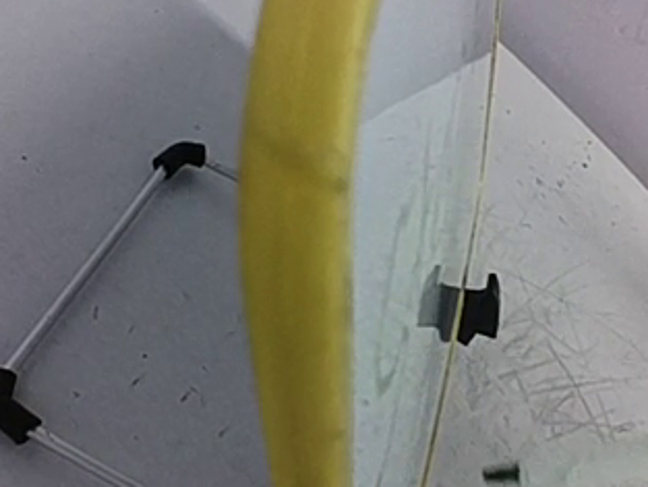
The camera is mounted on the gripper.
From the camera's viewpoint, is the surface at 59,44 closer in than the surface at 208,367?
Nope.

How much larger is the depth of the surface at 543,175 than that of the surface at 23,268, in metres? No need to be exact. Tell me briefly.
0.25 metres behind.

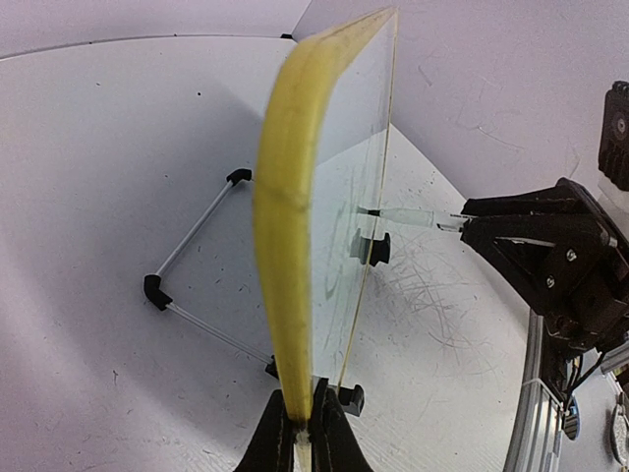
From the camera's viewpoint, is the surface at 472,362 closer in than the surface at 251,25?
Yep.

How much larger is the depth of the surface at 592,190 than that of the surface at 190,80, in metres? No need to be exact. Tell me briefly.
0.08 metres behind.

